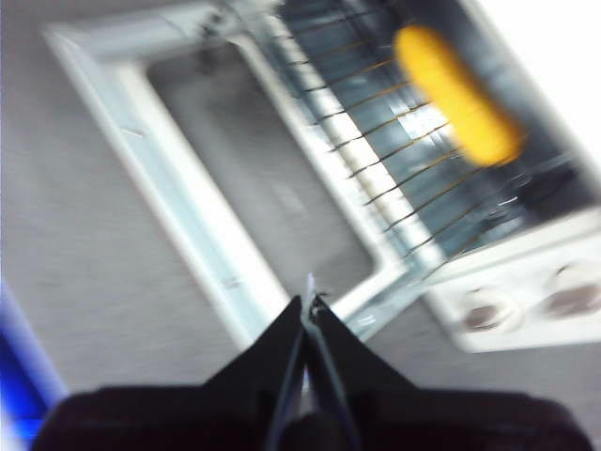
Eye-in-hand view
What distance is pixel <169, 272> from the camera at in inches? 12
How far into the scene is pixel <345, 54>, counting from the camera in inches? 16
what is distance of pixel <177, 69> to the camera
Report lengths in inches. 14
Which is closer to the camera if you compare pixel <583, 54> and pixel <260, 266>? pixel <583, 54>
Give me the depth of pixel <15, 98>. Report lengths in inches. 12
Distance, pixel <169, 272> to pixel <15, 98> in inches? 7
